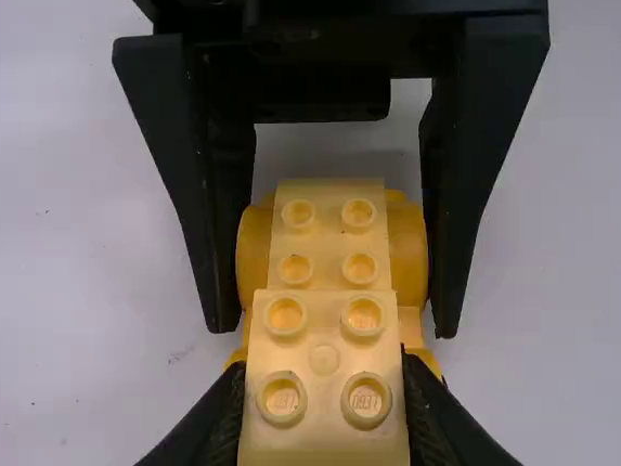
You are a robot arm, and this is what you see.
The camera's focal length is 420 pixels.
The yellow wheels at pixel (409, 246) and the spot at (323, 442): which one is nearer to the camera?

The spot at (323, 442).

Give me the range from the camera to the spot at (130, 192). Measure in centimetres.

Approximately 17.6 centimetres.

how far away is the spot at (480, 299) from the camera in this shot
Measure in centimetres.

Approximately 14.3 centimetres.

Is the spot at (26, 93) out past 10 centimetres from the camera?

Yes.

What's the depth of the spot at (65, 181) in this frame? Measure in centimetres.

Approximately 18.2 centimetres.

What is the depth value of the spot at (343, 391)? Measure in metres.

Approximately 0.083 metres.

